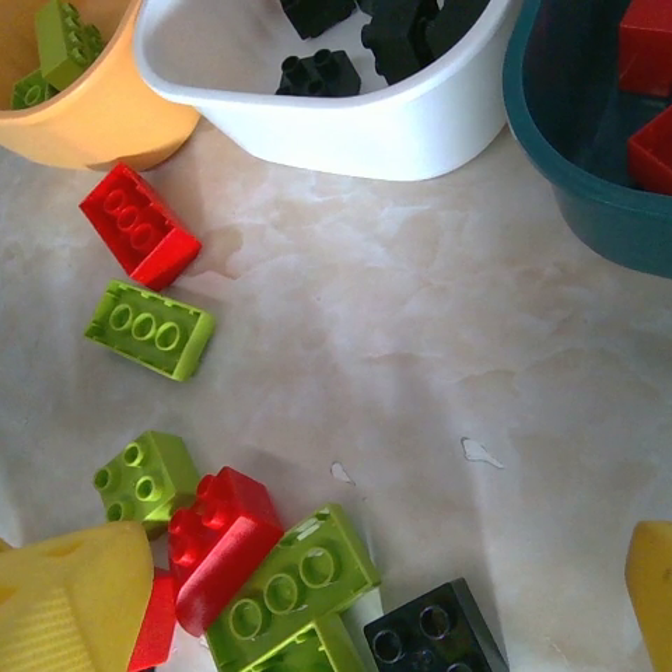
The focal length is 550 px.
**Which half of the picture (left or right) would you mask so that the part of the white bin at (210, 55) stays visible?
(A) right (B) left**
(A) right

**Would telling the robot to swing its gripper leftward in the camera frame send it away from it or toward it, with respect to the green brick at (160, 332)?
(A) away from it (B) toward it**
(B) toward it

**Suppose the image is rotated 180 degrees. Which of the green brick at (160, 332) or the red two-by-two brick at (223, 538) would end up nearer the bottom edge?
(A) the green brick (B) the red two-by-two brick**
(A) the green brick

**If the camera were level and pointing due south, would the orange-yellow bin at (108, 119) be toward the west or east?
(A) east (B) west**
(A) east

